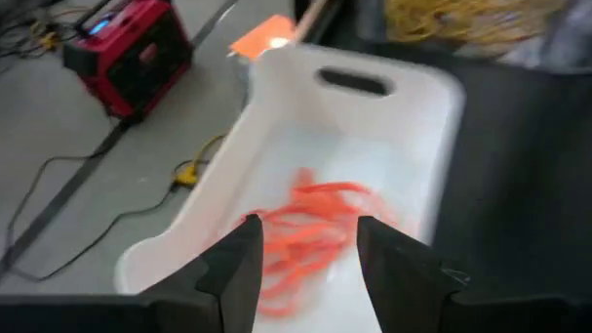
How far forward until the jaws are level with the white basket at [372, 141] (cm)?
Still 15.7 cm.
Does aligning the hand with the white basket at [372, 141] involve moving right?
yes
